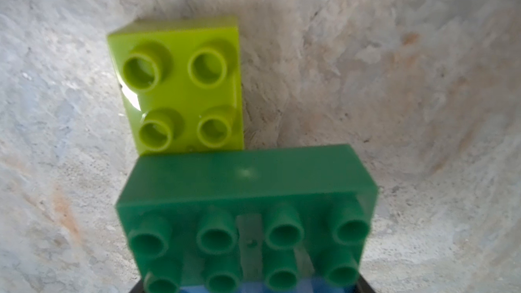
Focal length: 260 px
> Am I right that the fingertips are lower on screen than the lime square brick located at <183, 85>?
yes
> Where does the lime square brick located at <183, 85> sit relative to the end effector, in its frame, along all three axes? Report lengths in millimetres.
left 16, up 68, back 1
